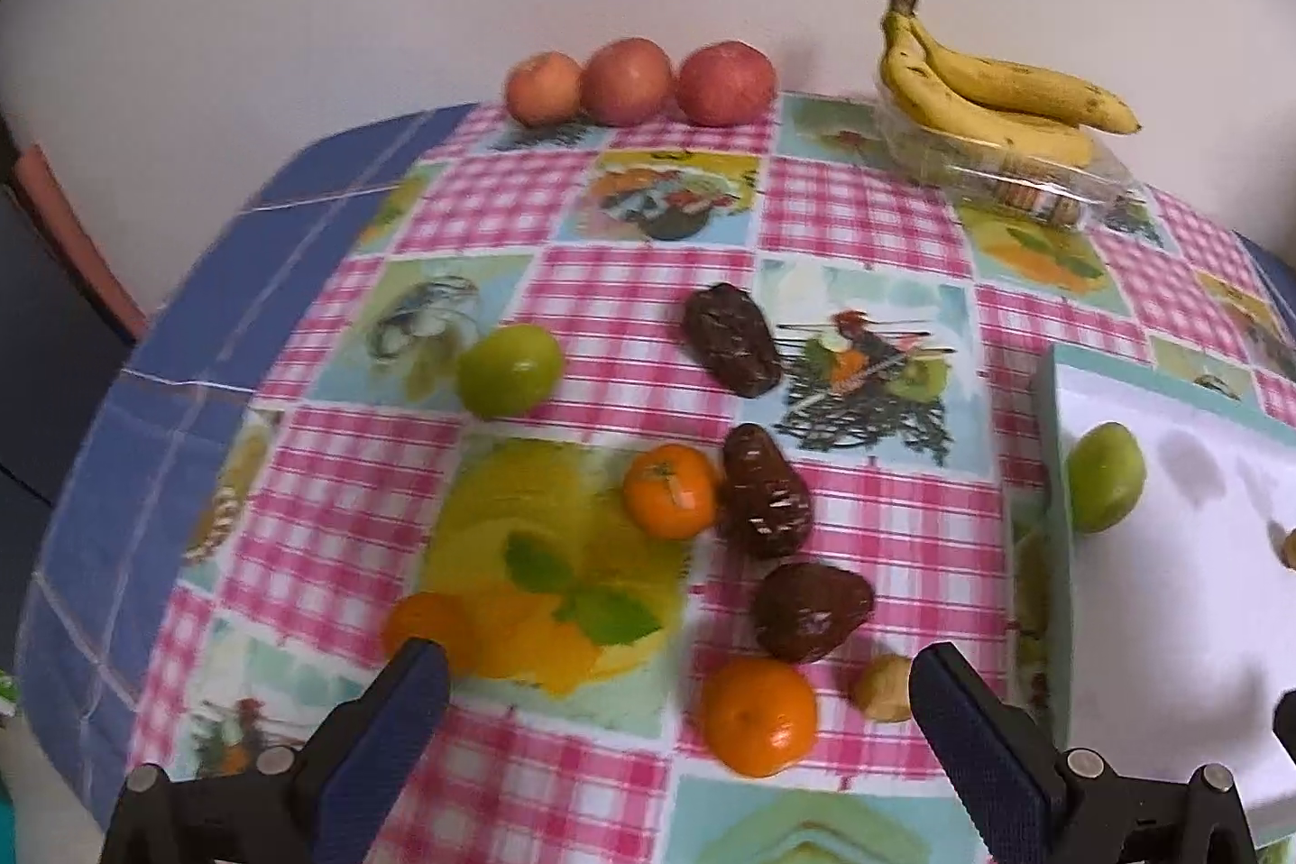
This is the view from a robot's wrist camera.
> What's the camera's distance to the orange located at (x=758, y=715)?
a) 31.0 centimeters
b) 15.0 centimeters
b
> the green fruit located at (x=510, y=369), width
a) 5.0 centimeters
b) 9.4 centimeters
a
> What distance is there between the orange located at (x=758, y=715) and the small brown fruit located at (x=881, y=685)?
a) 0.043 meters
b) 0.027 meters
a
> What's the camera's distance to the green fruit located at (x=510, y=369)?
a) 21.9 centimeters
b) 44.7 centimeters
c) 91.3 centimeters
a
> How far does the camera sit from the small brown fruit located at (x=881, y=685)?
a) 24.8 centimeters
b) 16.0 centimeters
b
